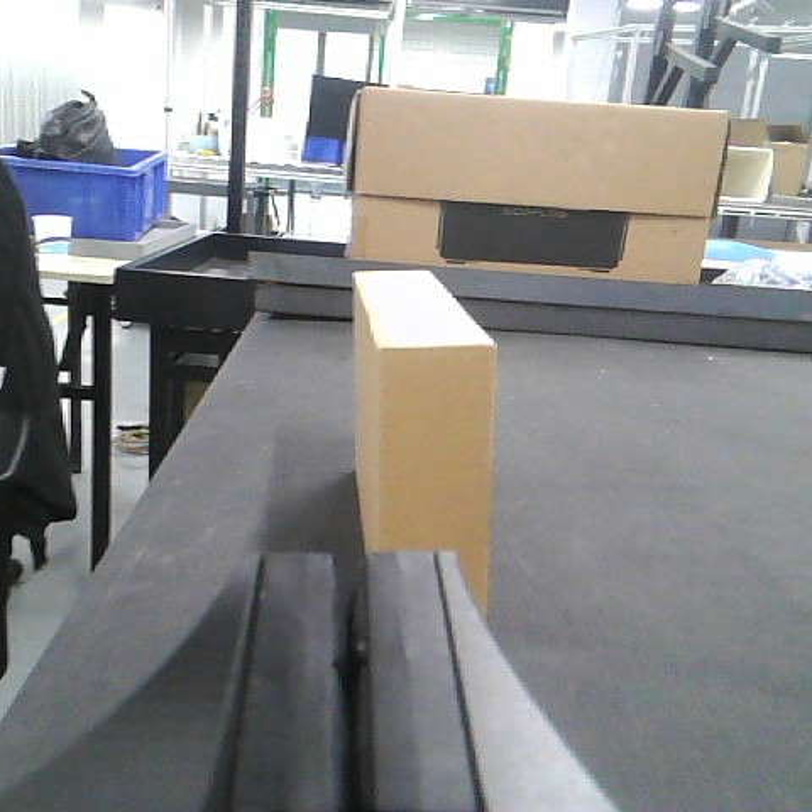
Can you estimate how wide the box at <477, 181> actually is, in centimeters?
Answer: 21.4 cm
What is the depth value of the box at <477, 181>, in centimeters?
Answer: 107.8 cm
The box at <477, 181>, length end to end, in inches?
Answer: 18.6 in
